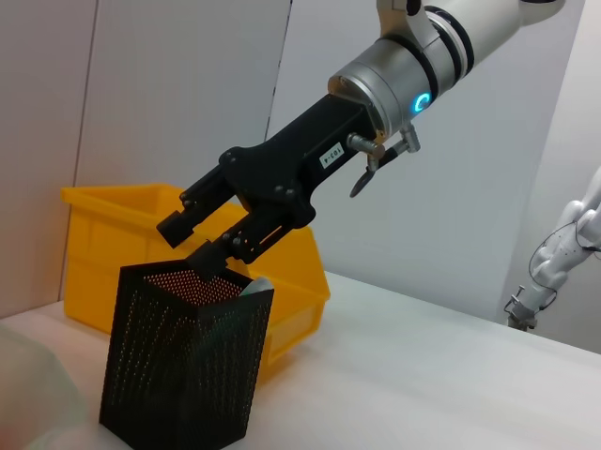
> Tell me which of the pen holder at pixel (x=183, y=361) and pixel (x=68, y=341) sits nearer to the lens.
the pen holder at pixel (x=183, y=361)
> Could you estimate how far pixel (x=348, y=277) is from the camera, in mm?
901 millimetres
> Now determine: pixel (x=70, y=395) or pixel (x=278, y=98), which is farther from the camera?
pixel (x=278, y=98)
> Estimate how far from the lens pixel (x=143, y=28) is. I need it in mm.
585 millimetres
